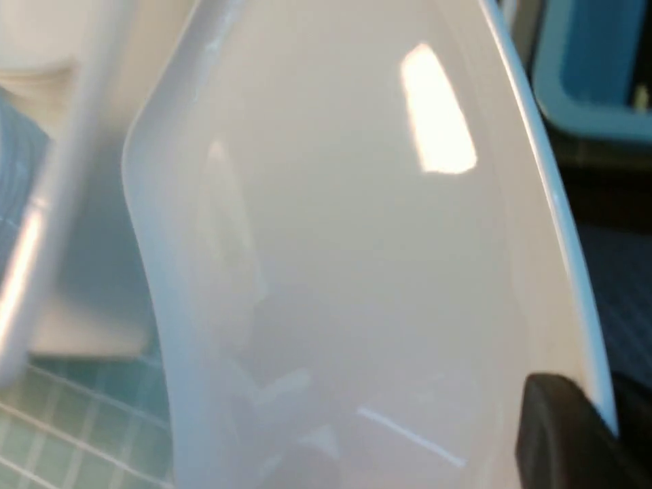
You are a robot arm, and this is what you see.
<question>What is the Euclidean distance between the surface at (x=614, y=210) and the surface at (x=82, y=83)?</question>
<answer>about 34.6 centimetres</answer>
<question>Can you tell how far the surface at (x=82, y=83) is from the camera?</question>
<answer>about 41.3 centimetres</answer>
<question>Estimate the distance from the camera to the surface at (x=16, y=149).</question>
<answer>about 42.3 centimetres</answer>
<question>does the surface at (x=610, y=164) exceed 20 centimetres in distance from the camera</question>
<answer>yes</answer>
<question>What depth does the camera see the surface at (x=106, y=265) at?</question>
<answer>about 44.6 centimetres</answer>
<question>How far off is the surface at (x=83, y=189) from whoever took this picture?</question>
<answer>about 41.5 centimetres</answer>
